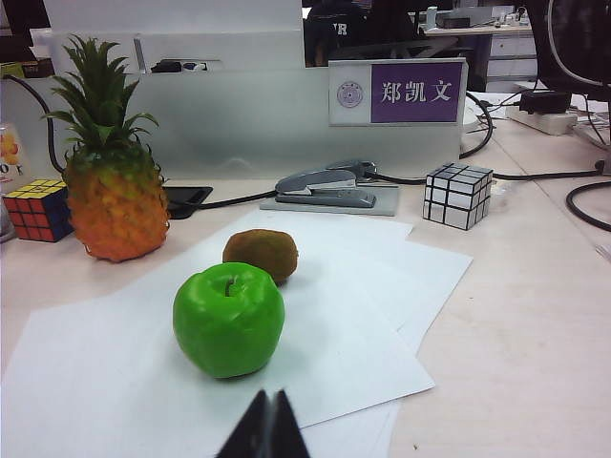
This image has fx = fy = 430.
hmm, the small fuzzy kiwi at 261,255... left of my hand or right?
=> Left.
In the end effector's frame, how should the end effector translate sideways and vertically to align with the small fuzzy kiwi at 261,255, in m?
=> 0.041 meters left, then 0.144 meters down.
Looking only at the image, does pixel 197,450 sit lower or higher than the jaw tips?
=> Lower.
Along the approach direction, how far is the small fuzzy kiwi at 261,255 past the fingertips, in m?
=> About 0.257 meters.
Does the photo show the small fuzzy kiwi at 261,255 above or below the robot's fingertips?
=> Above.
